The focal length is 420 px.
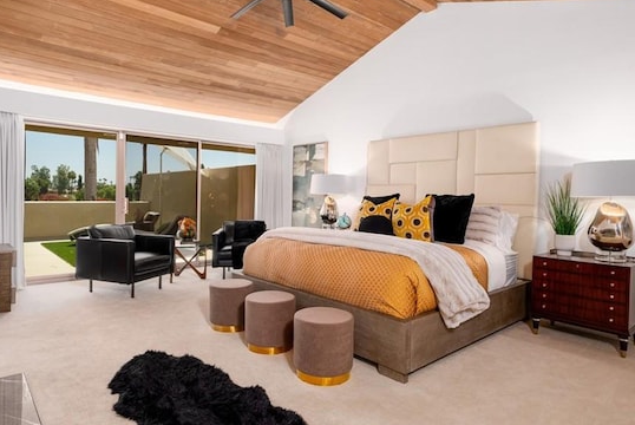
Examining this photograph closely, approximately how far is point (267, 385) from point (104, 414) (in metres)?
0.90

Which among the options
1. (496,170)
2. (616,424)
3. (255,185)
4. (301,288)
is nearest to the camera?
(616,424)

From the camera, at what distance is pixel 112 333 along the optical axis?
3.36 meters

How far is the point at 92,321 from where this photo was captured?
3.64 meters

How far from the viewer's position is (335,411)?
2302 millimetres

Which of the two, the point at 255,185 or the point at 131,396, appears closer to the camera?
the point at 131,396

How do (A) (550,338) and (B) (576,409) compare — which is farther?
(A) (550,338)

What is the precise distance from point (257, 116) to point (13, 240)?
387 centimetres

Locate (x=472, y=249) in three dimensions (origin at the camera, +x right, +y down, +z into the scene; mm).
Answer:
(1298, 311, 3642)

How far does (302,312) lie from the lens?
277cm

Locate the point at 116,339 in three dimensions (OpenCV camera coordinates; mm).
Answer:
(-1570, 988, 3236)

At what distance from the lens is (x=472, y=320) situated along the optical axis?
3261mm

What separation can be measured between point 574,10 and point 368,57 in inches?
99.3

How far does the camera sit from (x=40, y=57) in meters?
4.37

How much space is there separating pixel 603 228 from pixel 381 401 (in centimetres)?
235

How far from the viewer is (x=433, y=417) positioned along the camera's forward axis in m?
2.29

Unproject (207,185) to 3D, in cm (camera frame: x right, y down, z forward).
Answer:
(-181, -43, 683)

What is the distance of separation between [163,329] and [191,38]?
10.3 feet

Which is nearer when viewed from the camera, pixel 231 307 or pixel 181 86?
pixel 231 307

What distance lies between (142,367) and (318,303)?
129 centimetres

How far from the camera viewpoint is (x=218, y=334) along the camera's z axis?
340 cm

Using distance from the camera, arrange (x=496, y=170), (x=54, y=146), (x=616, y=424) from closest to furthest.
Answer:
(x=616, y=424) → (x=496, y=170) → (x=54, y=146)

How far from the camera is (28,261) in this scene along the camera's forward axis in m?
5.91
